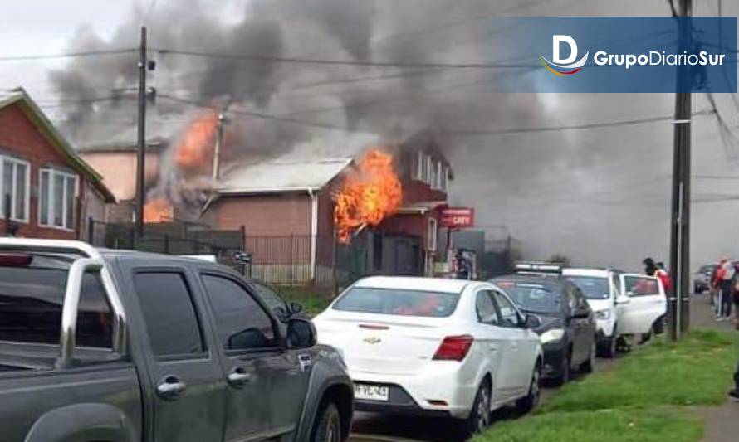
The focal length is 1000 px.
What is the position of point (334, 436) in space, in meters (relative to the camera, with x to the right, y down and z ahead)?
(-0.22, 1.35, 6.24)

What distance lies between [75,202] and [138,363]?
24711 millimetres

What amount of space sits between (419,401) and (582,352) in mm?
6037

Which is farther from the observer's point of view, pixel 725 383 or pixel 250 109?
pixel 250 109

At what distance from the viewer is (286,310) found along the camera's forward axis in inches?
355

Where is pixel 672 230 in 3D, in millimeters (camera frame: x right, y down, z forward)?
(5328, 175, 17469)

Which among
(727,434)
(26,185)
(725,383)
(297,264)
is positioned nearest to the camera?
(727,434)

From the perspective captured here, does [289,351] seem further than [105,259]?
Yes

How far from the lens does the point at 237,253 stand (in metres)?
25.4

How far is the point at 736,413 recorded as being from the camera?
9.16m

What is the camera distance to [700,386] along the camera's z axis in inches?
418

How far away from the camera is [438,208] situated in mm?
38500

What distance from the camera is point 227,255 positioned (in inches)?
1091

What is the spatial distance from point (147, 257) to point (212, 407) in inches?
29.5

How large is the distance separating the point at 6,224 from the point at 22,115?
434 centimetres

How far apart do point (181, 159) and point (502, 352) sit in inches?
1026

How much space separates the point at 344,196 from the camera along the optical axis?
108 ft

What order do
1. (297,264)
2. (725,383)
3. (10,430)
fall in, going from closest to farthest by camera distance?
(10,430) < (725,383) < (297,264)

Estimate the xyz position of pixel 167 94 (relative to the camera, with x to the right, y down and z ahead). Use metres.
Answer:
(-6.98, -4.39, 34.38)

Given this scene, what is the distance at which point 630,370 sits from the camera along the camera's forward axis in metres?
12.6

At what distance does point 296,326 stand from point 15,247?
78.1 inches

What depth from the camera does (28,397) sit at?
10.9ft

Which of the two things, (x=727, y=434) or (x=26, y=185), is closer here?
(x=727, y=434)
